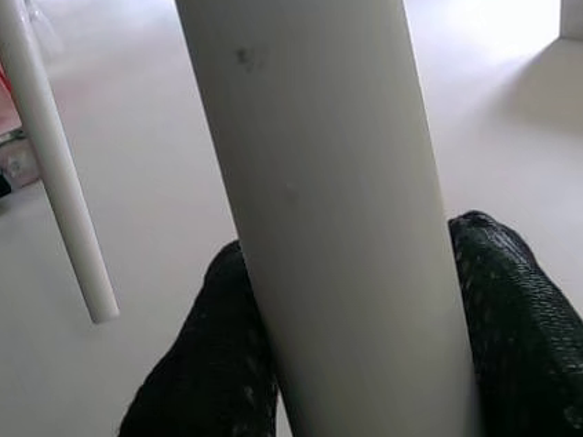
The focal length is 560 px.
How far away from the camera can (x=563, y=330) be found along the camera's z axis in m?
0.060

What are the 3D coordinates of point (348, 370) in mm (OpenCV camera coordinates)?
(7, 18, 65)

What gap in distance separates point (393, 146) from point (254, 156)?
0.016m

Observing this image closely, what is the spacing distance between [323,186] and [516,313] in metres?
0.027

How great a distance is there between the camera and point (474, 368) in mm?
68

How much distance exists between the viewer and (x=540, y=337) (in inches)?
2.35

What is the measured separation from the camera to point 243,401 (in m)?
0.061

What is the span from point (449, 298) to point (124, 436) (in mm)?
41

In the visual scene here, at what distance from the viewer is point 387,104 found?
0.064 m

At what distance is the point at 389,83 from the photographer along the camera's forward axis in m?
0.064

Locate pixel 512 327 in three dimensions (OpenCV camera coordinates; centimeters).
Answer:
(2.6, 1.3, 6.3)

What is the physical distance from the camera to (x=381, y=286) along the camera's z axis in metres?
0.063

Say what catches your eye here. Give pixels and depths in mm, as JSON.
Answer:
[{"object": "white tube", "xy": [320, 185], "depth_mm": 62}]

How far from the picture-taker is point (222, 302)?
0.236ft
